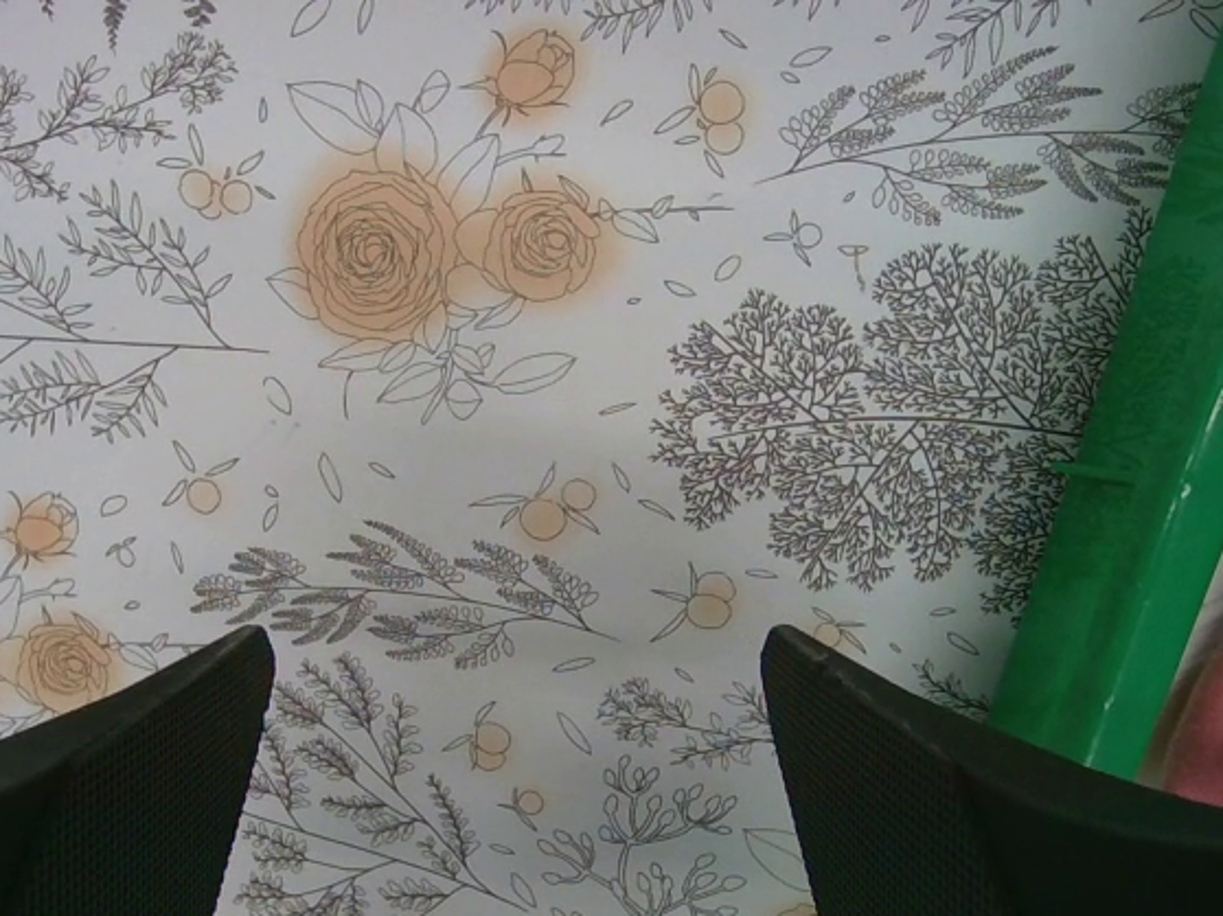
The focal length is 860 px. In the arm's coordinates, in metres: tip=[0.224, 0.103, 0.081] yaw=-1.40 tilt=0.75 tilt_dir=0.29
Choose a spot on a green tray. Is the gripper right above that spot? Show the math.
Green tray: pixel (1132, 553)
Where the gripper would land: (547, 575)
Gap right in the image ≈ 0.109 m
Gap up in the image ≈ 0.016 m
Image right, in the arm's axes = (cos(yaw), sin(yaw)) = (cos(-1.40), sin(-1.40)) = (0.170, -0.985)
Image up, in the arm's axes = (-sin(yaw), cos(yaw)) = (0.985, 0.170)
Move = gap right · image right + gap up · image up = 0.109 · (0.170, -0.985) + 0.016 · (0.985, 0.170) = (0.034, -0.105) m
Goal = tip + move = (0.224, 0.103) + (0.034, -0.105) = (0.258, -0.002) m
Length of the move = √(0.034² + (-0.105)²) = 0.110 m
Lined up (within 0.02 m)? 0.110 ≥ 0.02, so no
